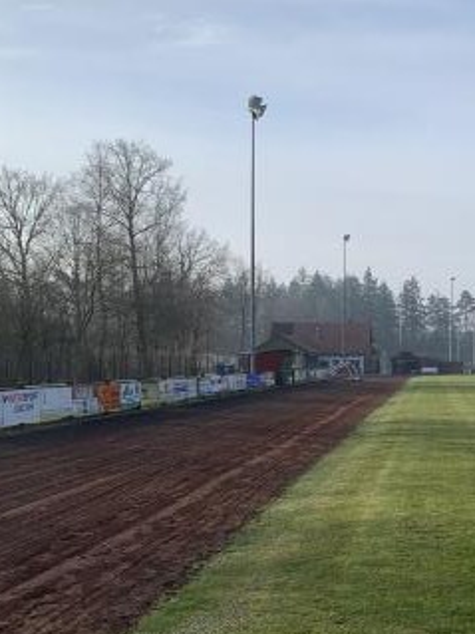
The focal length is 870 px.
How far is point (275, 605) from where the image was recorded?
7.92 meters

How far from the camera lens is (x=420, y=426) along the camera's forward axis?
2826cm

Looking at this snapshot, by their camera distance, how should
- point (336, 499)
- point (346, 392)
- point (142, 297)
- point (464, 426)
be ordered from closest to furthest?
point (336, 499), point (464, 426), point (346, 392), point (142, 297)

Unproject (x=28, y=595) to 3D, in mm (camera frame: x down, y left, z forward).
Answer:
(2809, 2107, 8602)

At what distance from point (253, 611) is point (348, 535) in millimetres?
3384

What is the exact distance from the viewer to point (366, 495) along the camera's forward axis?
14116 millimetres

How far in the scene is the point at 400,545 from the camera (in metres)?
10.2

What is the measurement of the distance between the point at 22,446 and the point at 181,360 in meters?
54.3

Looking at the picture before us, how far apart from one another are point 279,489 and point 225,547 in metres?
4.82

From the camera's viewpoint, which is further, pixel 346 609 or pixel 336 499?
pixel 336 499

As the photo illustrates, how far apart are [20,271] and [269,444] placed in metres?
45.3

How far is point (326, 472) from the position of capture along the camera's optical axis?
17.6 meters

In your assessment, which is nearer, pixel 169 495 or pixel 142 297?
pixel 169 495

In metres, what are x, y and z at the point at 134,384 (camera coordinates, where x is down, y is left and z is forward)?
(2.98, 4.52, 38.02)

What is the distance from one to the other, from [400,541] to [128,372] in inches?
2372

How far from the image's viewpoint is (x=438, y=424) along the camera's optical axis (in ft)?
94.9

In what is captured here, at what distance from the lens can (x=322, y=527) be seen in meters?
11.6

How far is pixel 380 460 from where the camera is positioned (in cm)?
1921

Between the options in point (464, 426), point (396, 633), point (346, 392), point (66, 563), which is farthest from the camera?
point (346, 392)

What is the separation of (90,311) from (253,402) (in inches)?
1044

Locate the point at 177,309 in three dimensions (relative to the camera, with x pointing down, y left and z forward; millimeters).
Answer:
(-595, 4950, 72634)

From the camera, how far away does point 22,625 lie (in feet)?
24.9

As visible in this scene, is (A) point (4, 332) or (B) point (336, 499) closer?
(B) point (336, 499)
